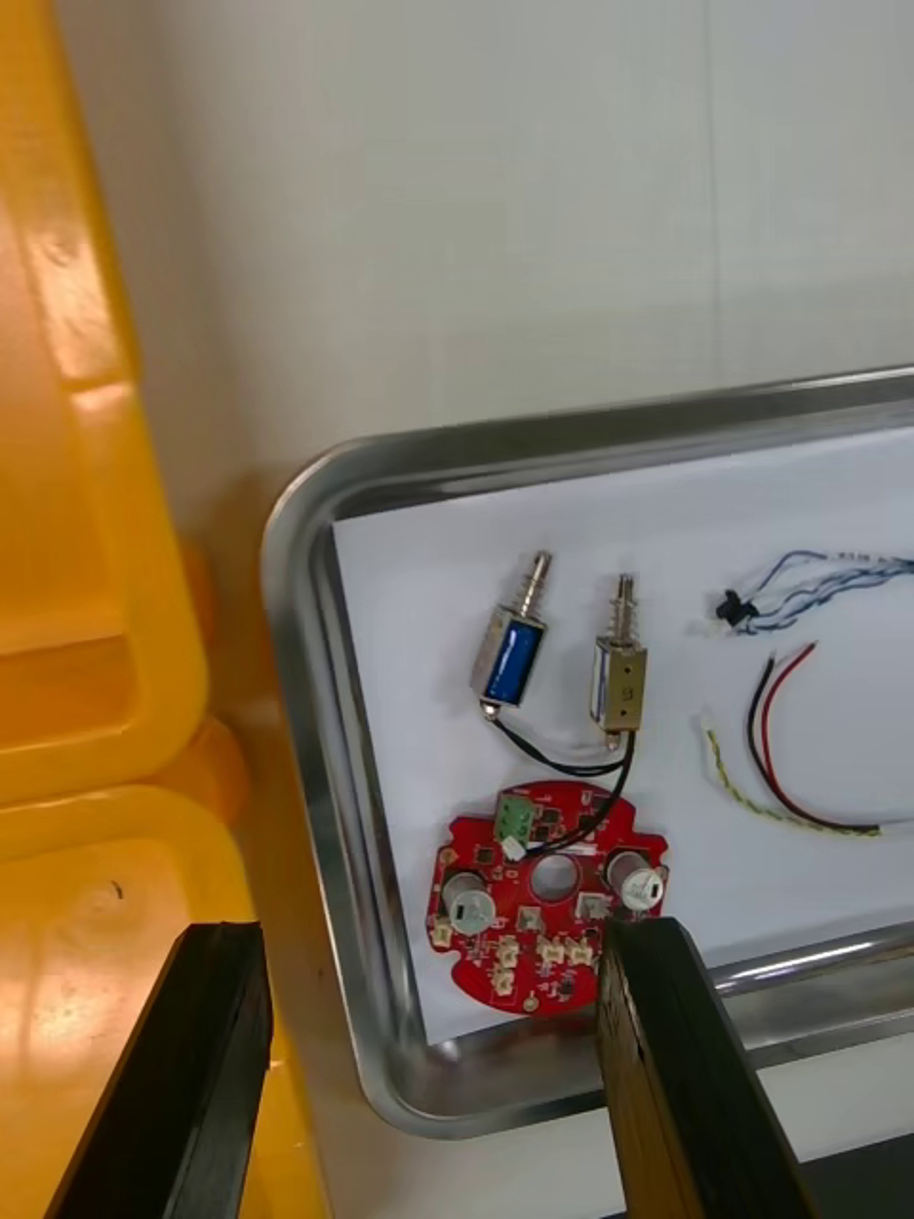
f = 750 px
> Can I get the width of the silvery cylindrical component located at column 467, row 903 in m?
It's about 0.015 m across.
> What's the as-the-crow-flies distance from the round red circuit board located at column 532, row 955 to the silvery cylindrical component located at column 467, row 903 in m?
Looks like 0.044 m.
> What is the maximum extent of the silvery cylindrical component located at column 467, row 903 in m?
0.021 m end to end.
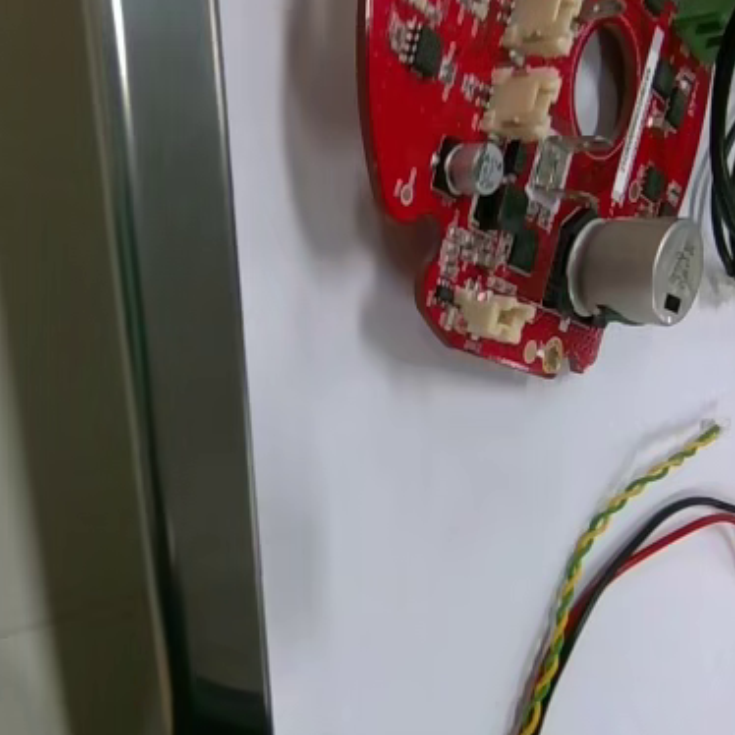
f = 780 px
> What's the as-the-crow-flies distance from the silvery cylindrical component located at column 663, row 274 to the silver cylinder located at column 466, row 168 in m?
Looks like 0.038 m.
